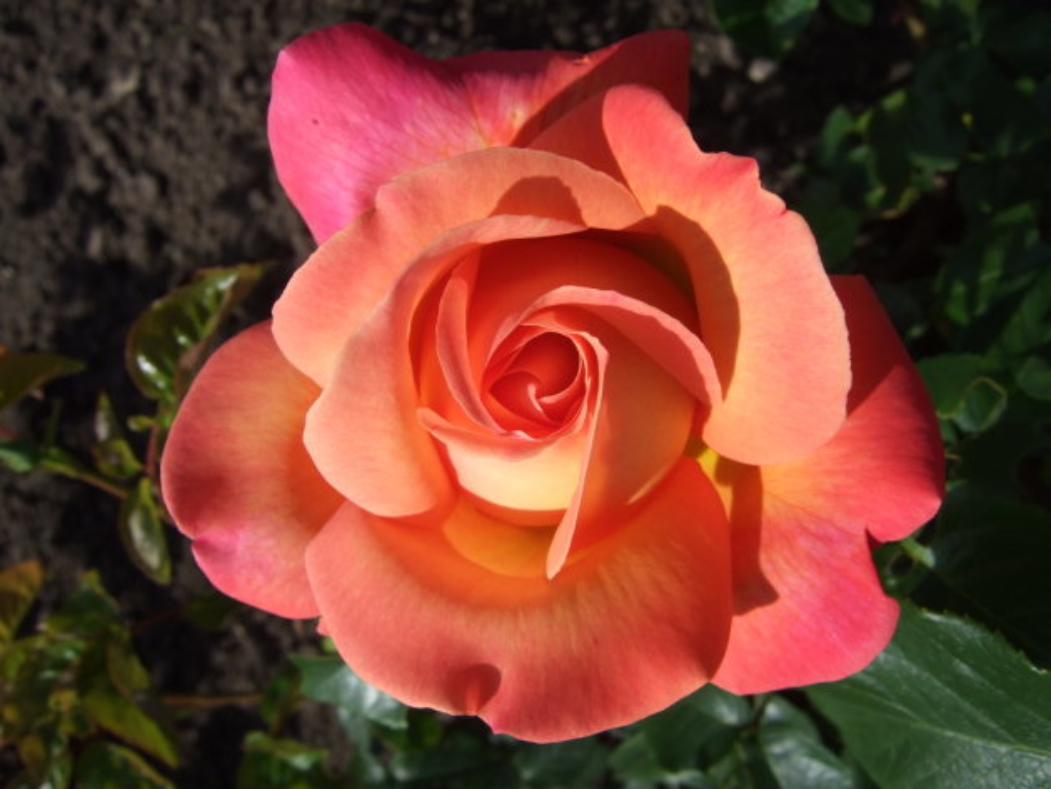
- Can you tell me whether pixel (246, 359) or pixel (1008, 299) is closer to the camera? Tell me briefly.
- The nearer one is pixel (246, 359).
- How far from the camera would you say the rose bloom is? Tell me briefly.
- Roughly 7.4 inches from the viewpoint.
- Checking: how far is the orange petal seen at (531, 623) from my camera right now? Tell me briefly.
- Somewhere near 7.4 inches.
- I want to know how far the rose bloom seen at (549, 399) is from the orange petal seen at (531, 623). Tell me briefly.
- Just about 1.1 inches.
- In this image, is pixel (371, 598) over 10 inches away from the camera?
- no
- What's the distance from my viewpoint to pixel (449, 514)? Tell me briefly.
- Looks like 8.1 inches.
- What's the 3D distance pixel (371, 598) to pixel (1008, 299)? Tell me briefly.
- Approximately 5.2 inches.
